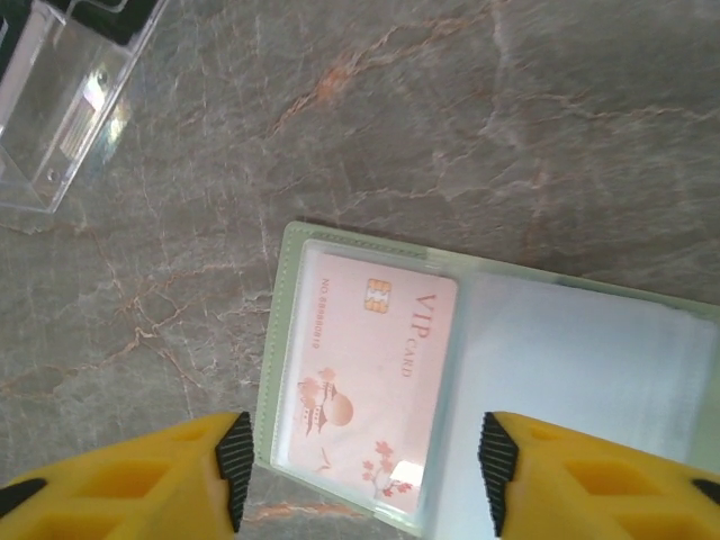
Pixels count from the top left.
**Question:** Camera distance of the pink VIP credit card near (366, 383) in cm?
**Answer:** 16.2 cm

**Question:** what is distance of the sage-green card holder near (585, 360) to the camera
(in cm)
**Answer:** 13.4 cm

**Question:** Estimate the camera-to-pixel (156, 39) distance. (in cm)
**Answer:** 20.2 cm

